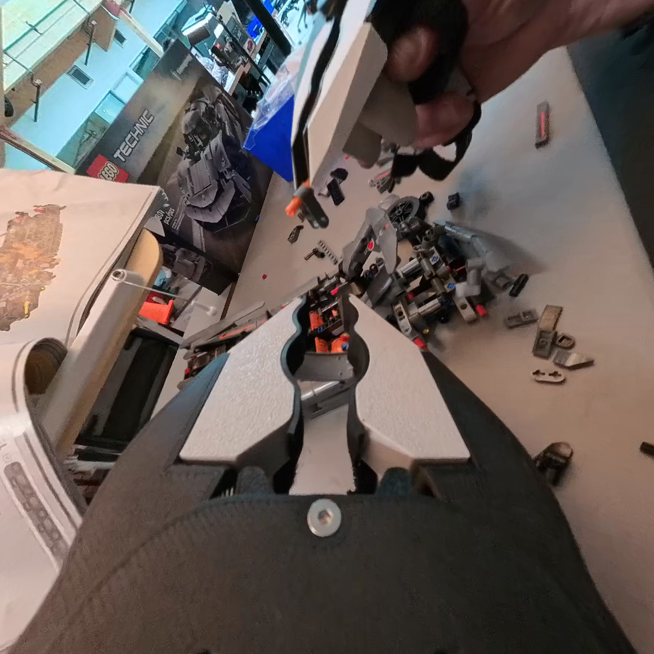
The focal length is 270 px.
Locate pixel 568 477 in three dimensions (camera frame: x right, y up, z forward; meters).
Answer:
(0.122, -0.076, 0.139)

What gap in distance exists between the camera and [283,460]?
0.075 meters

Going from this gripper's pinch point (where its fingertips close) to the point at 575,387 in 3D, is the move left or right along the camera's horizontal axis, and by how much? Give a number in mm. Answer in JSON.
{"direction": "right", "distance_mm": 137}

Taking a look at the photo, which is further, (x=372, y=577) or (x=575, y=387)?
(x=575, y=387)

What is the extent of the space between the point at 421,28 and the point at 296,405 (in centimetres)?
17.0

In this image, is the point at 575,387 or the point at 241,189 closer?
the point at 575,387

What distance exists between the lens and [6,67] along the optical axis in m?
4.083

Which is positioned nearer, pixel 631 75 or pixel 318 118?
pixel 318 118

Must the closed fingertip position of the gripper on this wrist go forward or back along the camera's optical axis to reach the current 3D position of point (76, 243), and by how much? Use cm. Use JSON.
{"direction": "forward", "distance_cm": 12.9}

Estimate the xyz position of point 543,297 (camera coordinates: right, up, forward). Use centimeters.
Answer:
(14.1, 1.9, 17.8)

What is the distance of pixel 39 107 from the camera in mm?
4656

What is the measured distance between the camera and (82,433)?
3.221 ft

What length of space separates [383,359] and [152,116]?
1.960ft

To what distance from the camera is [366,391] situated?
0.261ft

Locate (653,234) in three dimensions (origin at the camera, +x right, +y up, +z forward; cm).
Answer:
(17.6, 5.0, 14.8)

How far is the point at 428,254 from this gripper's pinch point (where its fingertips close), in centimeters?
13.7

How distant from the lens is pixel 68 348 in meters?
0.233

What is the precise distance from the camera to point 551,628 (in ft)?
0.124

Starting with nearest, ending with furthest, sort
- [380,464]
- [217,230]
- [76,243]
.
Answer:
[380,464], [76,243], [217,230]

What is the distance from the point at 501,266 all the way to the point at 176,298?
3.740 m

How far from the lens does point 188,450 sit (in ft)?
0.211

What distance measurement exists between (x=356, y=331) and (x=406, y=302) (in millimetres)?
140

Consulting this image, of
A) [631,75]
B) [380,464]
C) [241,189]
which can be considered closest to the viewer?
[380,464]

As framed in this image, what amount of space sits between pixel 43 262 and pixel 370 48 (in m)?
0.333

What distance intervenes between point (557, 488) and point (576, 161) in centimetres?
22.1

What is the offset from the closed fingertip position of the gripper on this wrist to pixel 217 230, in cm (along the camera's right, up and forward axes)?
(-20.6, 16.5, 36.3)

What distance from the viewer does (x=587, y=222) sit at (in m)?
0.179
